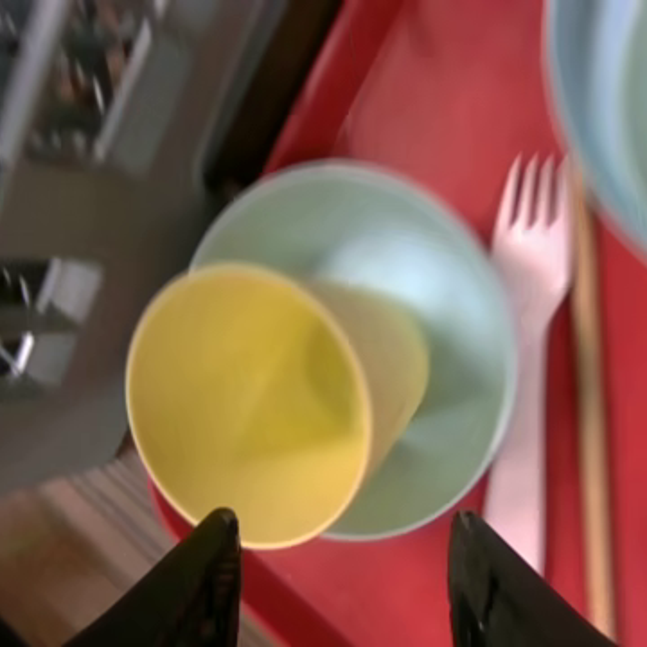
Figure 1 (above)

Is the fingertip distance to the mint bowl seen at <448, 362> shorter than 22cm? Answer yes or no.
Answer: Yes
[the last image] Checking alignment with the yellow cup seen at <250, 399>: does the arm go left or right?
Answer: Left
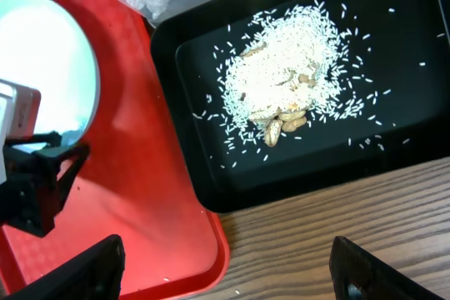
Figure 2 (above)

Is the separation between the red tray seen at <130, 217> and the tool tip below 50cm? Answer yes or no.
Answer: Yes
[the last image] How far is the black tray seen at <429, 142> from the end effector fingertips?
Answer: Around 24.0cm
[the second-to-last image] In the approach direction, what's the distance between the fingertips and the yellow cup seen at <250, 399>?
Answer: Around 9.6cm
